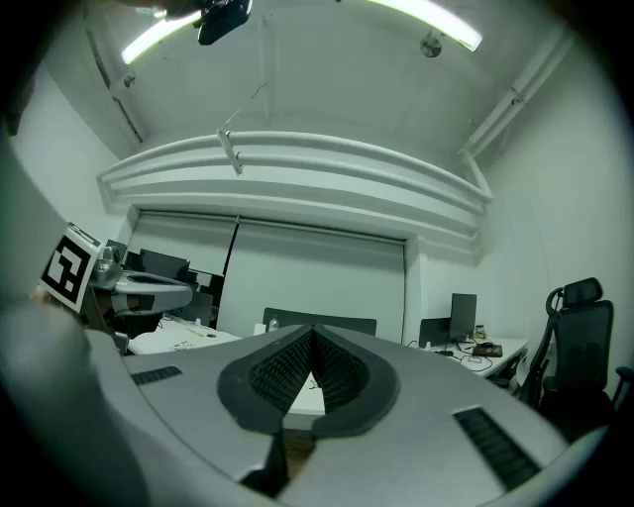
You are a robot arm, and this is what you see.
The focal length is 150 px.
the spot at pixel (420, 230) to the spot at pixel (435, 141) dist (metres) = 1.4
the spot at pixel (435, 304) z distance from camera (metres) = 1.1
depth at the spot at pixel (293, 238) (metres) = 1.4
the spot at pixel (435, 141) depth (from camera) (metres) = 1.4
the spot at pixel (198, 331) distance to camera (metres) = 0.8
range the spot at pixel (209, 191) to the spot at pixel (198, 331) (metres) = 1.3
distance camera to the spot at pixel (209, 191) (metres) = 1.3
the spot at pixel (428, 192) depth (from camera) (metres) = 1.0
